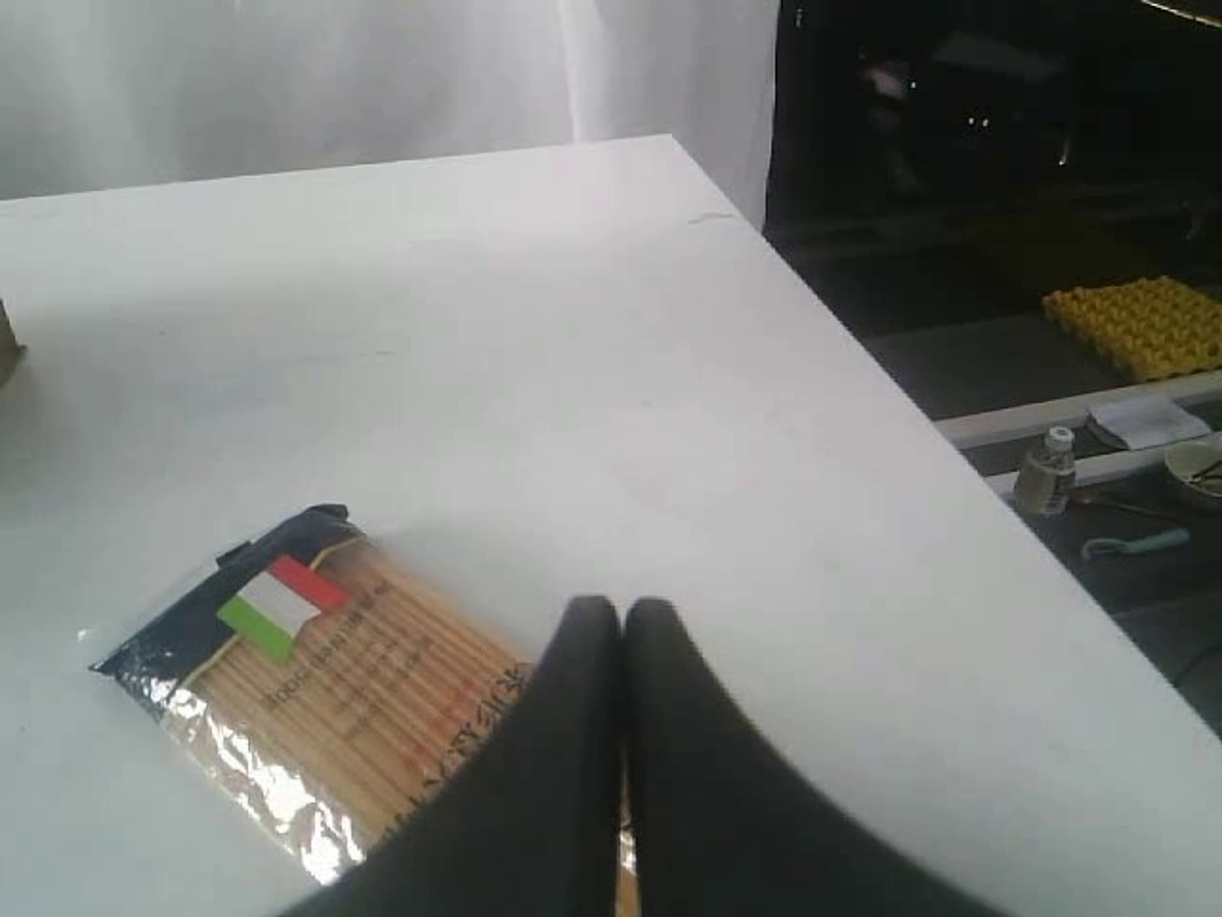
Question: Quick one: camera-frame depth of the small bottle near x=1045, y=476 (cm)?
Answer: Looks like 102.2 centimeters.

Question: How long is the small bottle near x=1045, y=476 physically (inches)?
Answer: around 3.9 inches

